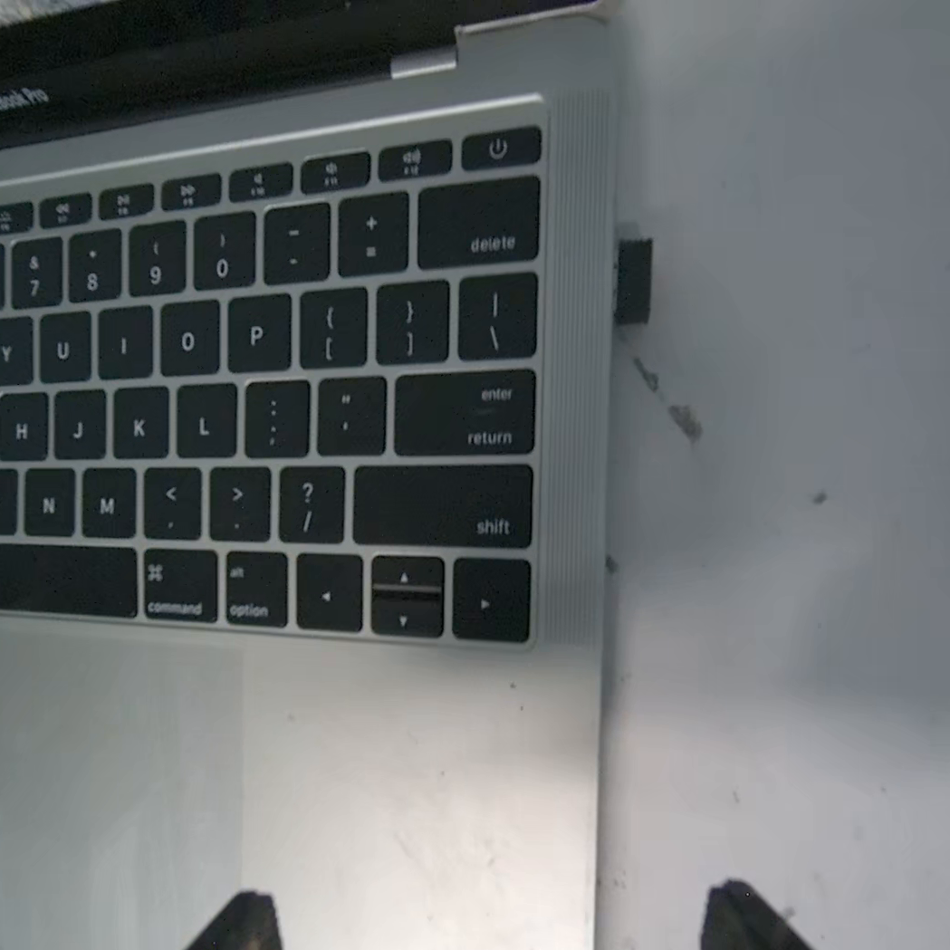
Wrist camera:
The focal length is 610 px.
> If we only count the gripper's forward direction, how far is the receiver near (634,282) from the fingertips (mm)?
77 mm more.
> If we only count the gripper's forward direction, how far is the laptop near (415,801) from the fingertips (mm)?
42 mm more.
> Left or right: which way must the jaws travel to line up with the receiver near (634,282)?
right
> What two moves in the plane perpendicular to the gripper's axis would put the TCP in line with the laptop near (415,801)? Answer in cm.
The gripper should go 1.5 cm left and 2.3 cm down.
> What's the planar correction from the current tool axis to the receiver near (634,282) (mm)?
You'd move 32 mm right and 80 mm up.
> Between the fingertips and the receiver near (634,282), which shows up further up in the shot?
In the shot, the receiver near (634,282) appears further up.
